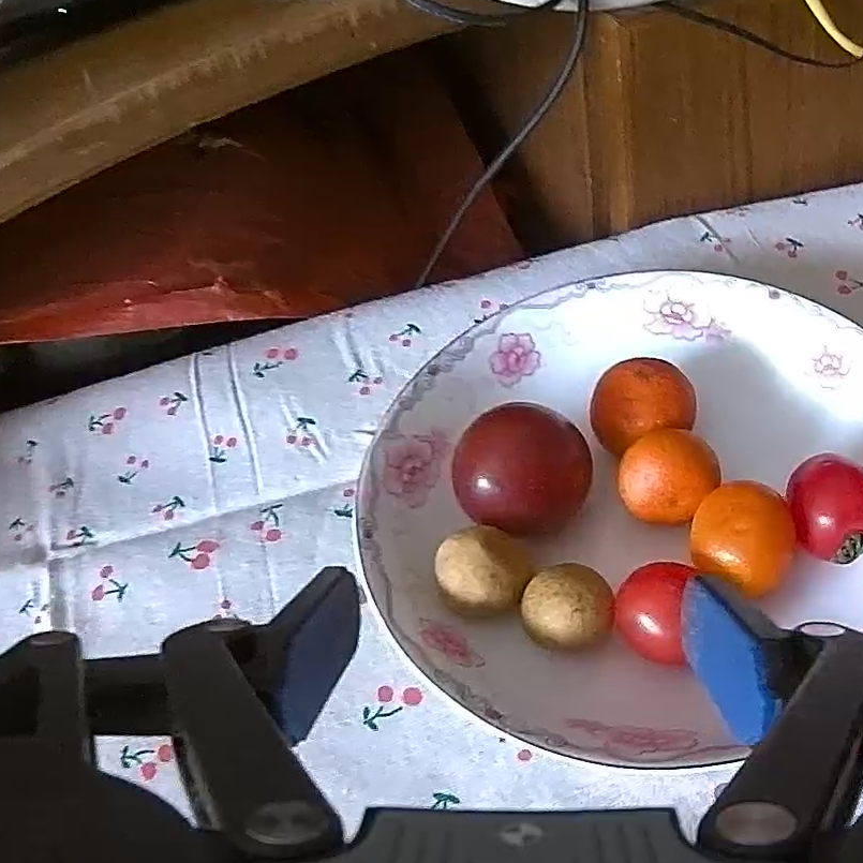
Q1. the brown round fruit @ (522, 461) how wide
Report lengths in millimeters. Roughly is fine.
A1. 41 millimetres

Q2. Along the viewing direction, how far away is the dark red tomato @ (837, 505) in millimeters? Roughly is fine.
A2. 213 millimetres

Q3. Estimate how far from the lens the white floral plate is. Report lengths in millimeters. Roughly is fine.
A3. 269 millimetres

